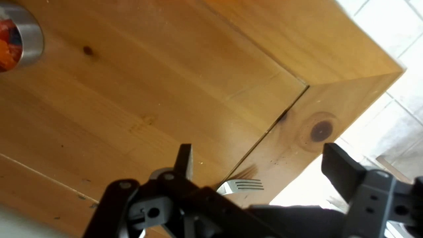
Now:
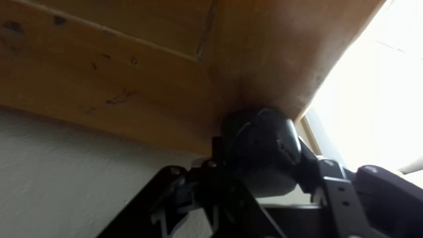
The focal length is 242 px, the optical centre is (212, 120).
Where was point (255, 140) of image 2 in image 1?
out of view
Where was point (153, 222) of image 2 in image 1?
on the gripper
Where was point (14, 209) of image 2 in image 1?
out of view
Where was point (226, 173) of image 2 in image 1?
on the gripper
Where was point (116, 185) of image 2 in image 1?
out of view
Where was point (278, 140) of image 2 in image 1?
out of view
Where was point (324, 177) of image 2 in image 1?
on the gripper
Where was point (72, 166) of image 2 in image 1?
out of view
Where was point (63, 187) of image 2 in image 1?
out of view
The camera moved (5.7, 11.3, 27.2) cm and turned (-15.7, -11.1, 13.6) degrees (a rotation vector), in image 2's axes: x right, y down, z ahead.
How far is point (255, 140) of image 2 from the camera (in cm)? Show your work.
Match in image 1: out of view, so can't triangulate
Depth ≈ 13.8 cm
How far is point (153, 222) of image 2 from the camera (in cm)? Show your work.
Match in image 1: it moves with the camera, so can't triangulate
Depth ≈ 8.8 cm
